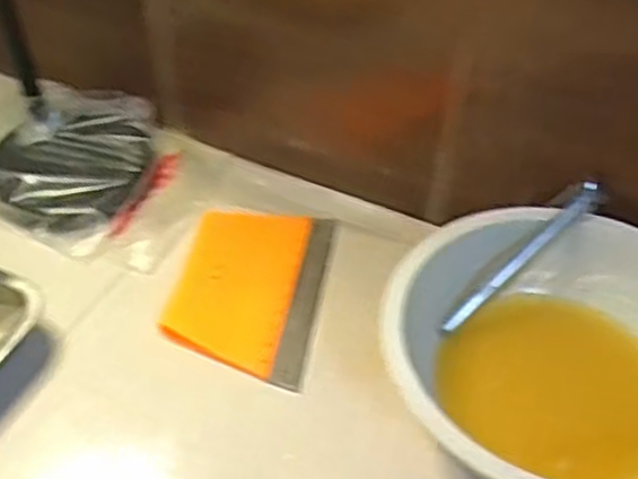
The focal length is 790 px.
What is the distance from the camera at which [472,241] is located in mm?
623

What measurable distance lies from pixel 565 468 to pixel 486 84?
30.6cm

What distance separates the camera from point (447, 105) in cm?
68.4

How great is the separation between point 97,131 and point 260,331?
1.050ft

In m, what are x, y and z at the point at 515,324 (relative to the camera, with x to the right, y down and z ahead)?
(0.151, 0.066, 0.614)

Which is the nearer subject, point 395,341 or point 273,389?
point 395,341

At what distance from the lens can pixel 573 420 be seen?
0.58 meters

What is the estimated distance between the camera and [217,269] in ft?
2.32

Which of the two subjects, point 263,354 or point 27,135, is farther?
point 27,135

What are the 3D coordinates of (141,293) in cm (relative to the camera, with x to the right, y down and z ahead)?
(-16.1, 4.9, 70.5)

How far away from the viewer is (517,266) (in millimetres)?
642

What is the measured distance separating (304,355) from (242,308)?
0.07 m

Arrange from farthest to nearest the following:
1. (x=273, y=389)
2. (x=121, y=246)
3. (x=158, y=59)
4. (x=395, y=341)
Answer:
(x=158, y=59) → (x=121, y=246) → (x=273, y=389) → (x=395, y=341)

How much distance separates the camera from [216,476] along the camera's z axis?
1.931 ft

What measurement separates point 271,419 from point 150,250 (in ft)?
0.70

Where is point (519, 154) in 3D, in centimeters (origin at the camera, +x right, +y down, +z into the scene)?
(16.9, -7.2, 67.0)

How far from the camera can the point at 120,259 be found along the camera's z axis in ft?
2.39

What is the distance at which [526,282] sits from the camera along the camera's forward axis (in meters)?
0.67

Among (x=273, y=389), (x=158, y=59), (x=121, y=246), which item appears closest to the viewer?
(x=273, y=389)

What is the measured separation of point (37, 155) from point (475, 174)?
1.481 feet

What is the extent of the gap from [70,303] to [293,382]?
0.692ft

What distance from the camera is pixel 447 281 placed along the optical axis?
62.4 cm
